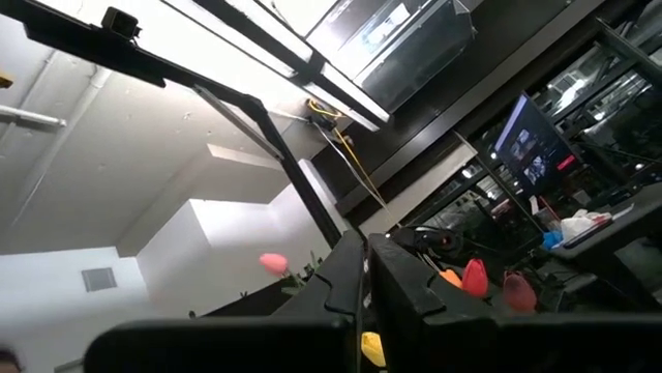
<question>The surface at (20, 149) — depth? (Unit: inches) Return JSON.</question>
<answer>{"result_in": 84.9}</answer>
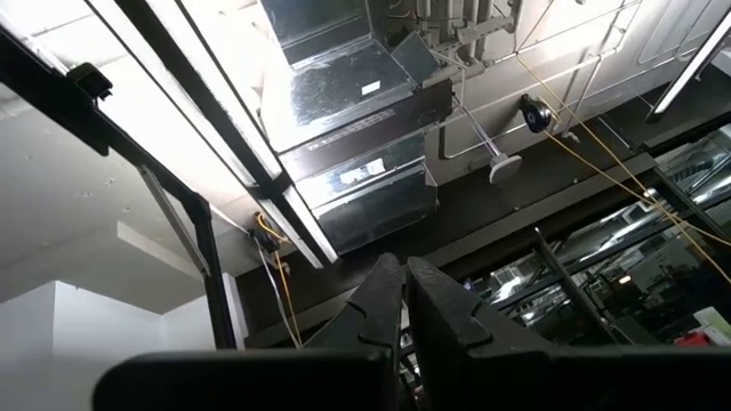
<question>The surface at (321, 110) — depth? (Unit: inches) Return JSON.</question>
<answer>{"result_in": 85.9}</answer>
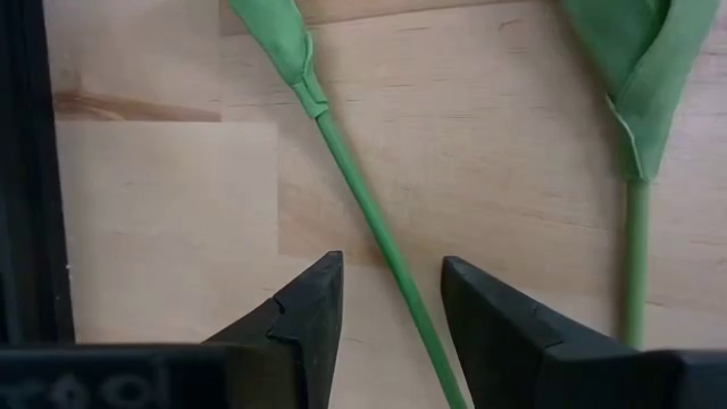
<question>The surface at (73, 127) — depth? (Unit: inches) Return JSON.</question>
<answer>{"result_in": 5.6}</answer>
